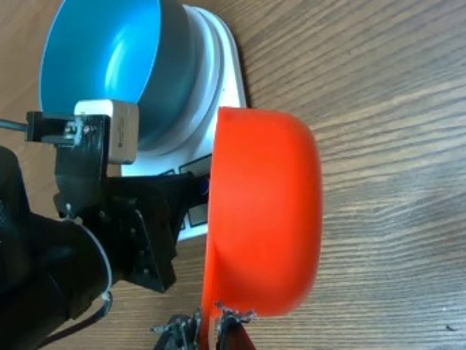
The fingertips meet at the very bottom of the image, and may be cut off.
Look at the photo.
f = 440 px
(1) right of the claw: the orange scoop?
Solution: Yes.
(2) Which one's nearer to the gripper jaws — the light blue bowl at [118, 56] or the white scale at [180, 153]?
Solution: The white scale.
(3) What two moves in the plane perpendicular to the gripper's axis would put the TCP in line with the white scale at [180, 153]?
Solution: 34 millimetres left / 72 millimetres down.
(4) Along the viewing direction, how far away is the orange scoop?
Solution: 95 millimetres.
